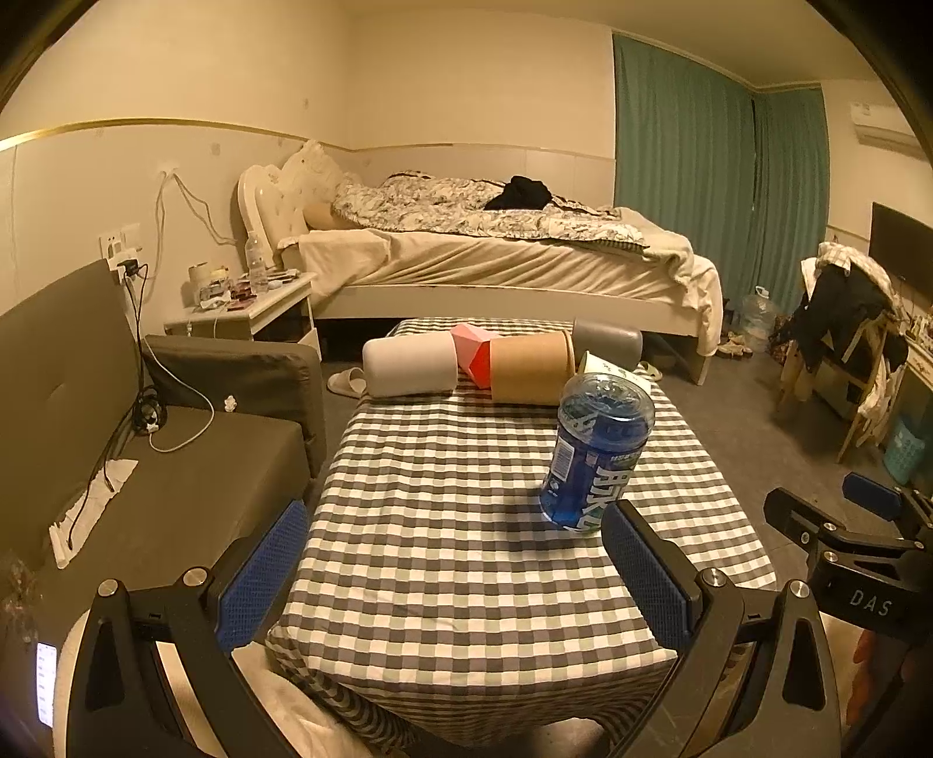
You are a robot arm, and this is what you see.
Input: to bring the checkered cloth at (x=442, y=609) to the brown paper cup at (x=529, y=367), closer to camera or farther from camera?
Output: farther
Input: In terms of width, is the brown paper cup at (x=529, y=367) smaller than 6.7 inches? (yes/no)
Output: yes
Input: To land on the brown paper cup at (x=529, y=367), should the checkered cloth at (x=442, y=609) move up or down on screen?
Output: up
